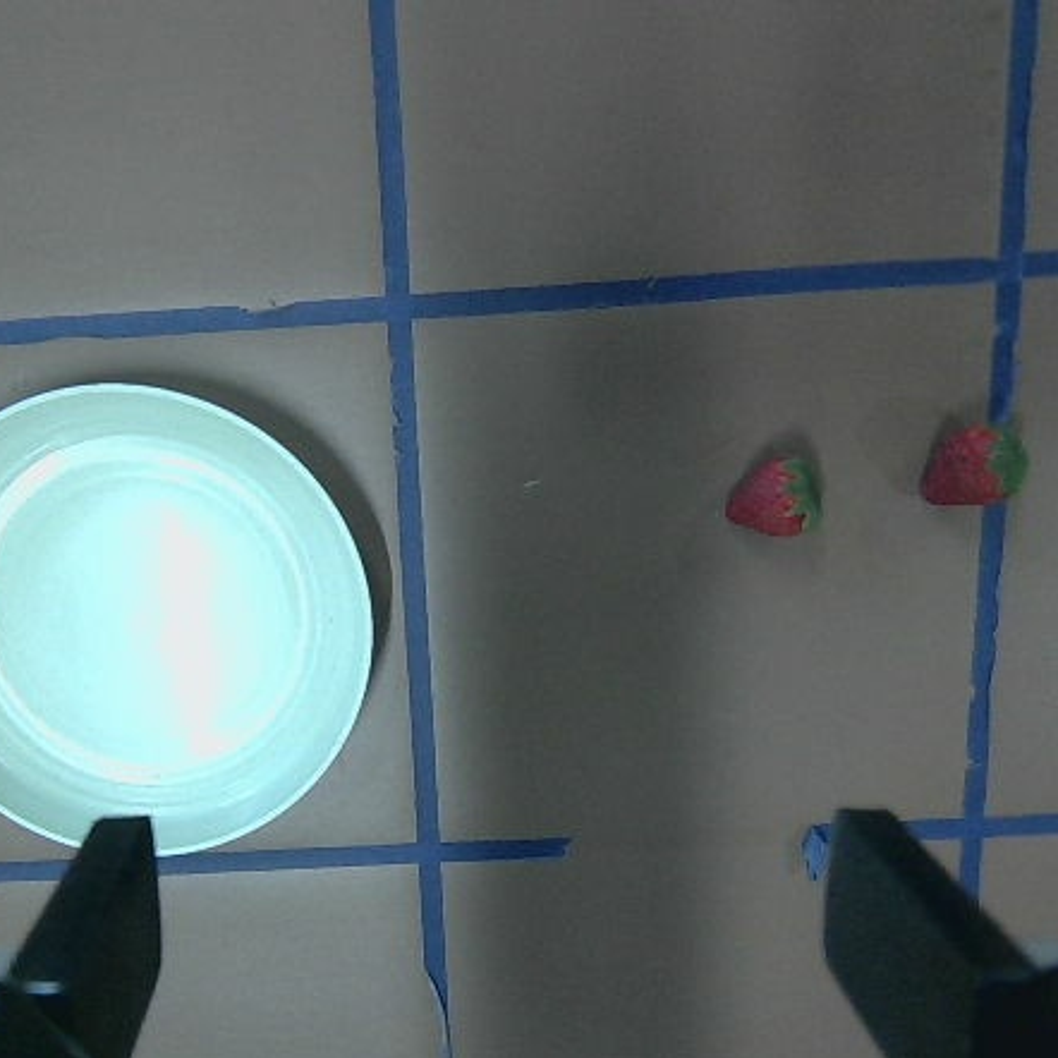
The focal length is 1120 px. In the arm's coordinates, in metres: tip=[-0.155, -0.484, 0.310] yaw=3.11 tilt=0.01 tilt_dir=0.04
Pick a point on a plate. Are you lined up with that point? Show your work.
Plate: at (128, 597)
Where the gripper would land: (461, 510)
Gap right in the picture: about -0.139 m
Gap up in the picture: about -0.033 m
Picture right, in the arm's axes = (cos(yaw), sin(yaw)) = (cos(3.11), sin(3.11)) = (-1.000, 0.032)
Picture up, in the arm's axes = (-sin(yaw), cos(yaw)) = (-0.032, -1.000)
Move = gap right * picture right + gap up * picture up = -0.139 * (-1.000, 0.032) + (-0.033) * (-0.032, -1.000) = (0.140, 0.029) m
Target = tip + move = (-0.155, -0.484) + (0.140, 0.029) = (-0.015, -0.455) m
Distance to move = sqrt(0.140^2 + 0.029^2) = 0.143 m
Lined up (within 0.02 m)? 0.143 >= 0.02, so no
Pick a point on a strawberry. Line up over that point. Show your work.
Strawberry: at (776, 501)
Where the gripper would land: (461, 510)
Gap right in the picture: about 0.120 m
Gap up in the picture: about 0.007 m
Picture right, in the arm's axes = (cos(yaw), sin(yaw)) = (cos(3.11), sin(3.11)) = (-1.000, 0.032)
Picture up, in the arm's axes = (-sin(yaw), cos(yaw)) = (-0.032, -1.000)
Move = gap right * picture right + gap up * picture up = 0.120 * (-1.000, 0.032) + 0.007 * (-0.032, -1.000) = (-0.120, -0.003) m
Target = tip + move = (-0.155, -0.484) + (-0.120, -0.003) = (-0.275, -0.487) m
Distance to move = sqrt((-0.120)^2 + (-0.003)^2) = 0.120 m
Lined up before moving (within 0.02 m)? 0.120 >= 0.02, so no
